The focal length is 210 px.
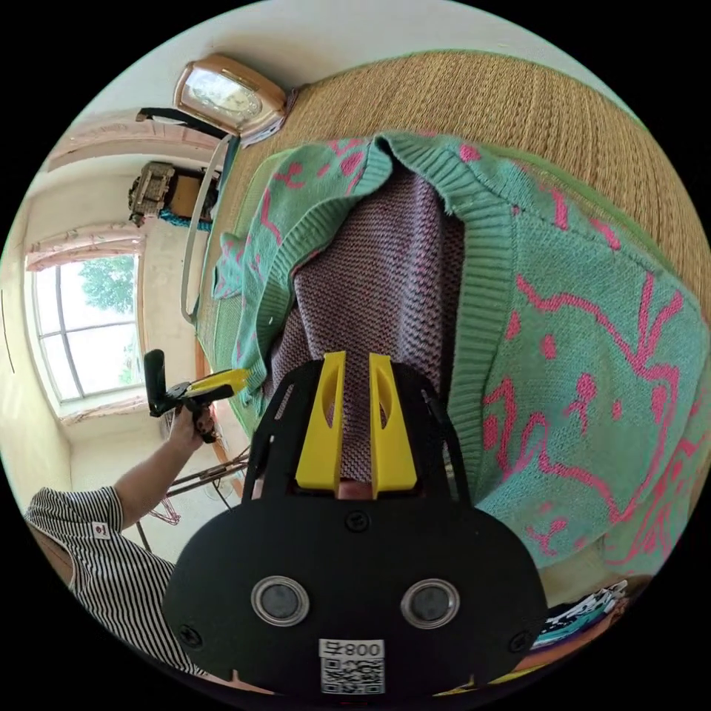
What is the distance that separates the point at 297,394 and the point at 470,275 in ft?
0.481

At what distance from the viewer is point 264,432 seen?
0.072 metres

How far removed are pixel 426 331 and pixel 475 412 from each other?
8.2 centimetres

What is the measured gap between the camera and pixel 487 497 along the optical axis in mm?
152

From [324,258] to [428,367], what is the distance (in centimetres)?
16.2

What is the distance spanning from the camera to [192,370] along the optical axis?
273.0 cm

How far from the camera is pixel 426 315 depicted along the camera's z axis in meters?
0.144

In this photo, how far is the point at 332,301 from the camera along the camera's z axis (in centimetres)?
21.1

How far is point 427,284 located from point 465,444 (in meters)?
0.136

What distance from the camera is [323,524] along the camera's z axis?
4.3 centimetres

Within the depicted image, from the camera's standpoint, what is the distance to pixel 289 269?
0.711 feet

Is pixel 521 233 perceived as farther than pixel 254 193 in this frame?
No

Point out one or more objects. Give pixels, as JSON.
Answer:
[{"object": "framed clock", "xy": [226, 93]}, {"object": "window", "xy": [93, 326]}, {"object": "cardigan", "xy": [593, 355]}]

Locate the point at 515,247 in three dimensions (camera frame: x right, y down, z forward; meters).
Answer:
(0.114, -0.083, 0.111)

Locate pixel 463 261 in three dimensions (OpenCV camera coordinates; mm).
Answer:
(81, -78, 139)

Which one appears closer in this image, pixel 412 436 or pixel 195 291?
pixel 412 436

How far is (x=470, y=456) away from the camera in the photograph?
0.161 metres
